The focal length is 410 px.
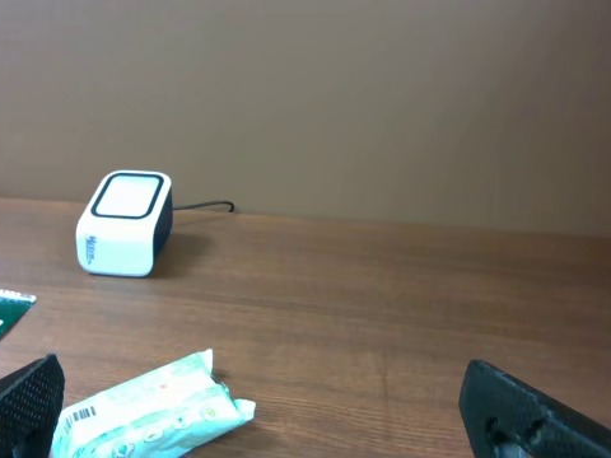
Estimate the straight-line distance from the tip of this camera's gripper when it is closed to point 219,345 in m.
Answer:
0.286

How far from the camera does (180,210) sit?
0.618 meters

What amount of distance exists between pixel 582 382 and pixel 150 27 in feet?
1.994

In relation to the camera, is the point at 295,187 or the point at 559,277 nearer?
the point at 559,277

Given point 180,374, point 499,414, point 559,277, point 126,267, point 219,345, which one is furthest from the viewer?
point 559,277

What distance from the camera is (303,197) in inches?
24.62

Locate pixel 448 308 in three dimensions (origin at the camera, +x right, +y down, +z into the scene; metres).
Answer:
(0.147, 0.082, 0.445)

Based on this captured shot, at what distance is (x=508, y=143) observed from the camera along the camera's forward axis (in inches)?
23.12

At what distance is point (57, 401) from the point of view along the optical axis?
0.288 feet

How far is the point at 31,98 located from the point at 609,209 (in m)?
0.848

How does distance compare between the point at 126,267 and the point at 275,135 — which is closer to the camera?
the point at 126,267

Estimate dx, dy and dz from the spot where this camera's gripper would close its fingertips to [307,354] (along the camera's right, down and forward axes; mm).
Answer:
(11, 75, 270)

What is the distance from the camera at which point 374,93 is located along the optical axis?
560mm

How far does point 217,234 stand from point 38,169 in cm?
32.2

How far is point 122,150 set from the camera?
59.7cm

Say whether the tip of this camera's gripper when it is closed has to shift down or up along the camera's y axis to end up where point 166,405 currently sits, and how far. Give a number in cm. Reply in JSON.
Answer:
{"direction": "down", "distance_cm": 8.1}

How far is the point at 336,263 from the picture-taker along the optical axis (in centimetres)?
51.0

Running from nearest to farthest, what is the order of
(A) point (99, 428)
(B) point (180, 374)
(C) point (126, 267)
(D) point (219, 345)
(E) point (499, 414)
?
(E) point (499, 414) → (A) point (99, 428) → (B) point (180, 374) → (D) point (219, 345) → (C) point (126, 267)

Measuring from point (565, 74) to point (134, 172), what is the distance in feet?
1.823

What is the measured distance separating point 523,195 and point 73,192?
2.236 feet

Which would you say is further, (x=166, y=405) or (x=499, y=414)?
(x=166, y=405)

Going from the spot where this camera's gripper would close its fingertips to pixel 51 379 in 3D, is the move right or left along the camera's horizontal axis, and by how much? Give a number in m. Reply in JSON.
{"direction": "left", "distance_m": 0.045}

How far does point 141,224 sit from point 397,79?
37.3cm

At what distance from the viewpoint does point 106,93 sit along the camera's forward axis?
1.842 ft

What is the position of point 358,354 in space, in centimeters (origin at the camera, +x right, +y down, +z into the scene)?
(4.5, 11.0, 37.1)

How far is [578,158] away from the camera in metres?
0.596

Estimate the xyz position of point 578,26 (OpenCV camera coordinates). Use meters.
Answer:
(0.325, -0.244, 0.527)
